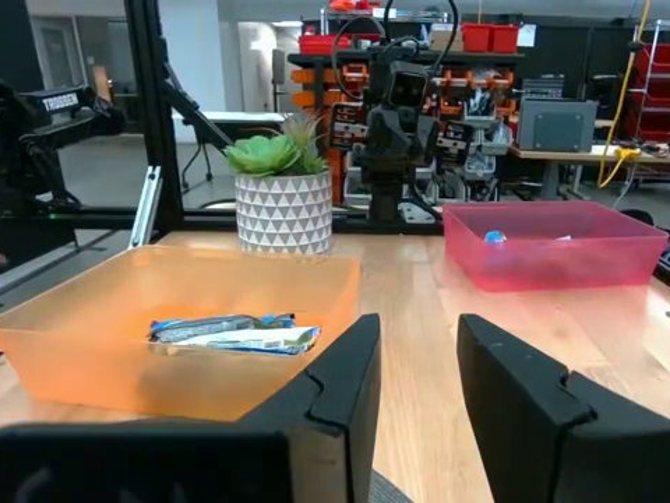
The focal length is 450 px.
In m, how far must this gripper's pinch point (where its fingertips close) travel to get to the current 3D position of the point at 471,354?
0.02

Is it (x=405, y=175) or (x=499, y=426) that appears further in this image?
(x=405, y=175)

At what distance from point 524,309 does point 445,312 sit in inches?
3.63

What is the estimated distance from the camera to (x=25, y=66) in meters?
2.67

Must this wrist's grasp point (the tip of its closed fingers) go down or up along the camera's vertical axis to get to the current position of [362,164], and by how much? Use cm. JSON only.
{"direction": "up", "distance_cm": 14.8}

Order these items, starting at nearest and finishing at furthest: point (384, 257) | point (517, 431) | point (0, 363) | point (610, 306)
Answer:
point (517, 431) → point (0, 363) → point (610, 306) → point (384, 257)

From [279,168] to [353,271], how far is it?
0.713 feet

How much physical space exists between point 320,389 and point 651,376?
432mm

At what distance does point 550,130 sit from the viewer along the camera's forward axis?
2311mm

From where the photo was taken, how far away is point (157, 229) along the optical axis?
0.79m

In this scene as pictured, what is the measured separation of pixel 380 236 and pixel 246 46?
5.27 metres

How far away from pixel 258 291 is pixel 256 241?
0.14 metres

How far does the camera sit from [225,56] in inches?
211.68

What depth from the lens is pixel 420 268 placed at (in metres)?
0.63

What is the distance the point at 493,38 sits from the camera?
2.29 metres

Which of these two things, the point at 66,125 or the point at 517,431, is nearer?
the point at 517,431

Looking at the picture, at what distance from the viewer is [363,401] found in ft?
0.23

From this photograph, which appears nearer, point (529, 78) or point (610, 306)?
point (610, 306)

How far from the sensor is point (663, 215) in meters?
3.51

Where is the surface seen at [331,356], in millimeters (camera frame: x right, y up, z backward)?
(0, -19, -81)

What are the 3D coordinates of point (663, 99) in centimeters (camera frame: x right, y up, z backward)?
(305.4, 141.2, -391.0)

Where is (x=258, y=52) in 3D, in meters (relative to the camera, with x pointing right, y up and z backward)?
(-0.873, 2.316, -5.361)

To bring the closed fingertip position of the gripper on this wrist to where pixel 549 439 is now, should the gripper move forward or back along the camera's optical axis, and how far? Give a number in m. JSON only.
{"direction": "back", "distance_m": 0.048}

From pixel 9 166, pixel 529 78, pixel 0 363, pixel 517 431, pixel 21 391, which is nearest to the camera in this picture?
pixel 517 431

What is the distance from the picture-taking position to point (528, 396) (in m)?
0.07

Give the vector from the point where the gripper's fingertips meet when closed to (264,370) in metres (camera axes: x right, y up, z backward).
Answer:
(-0.066, -0.058, -0.190)

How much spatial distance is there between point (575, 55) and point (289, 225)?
16.517 ft
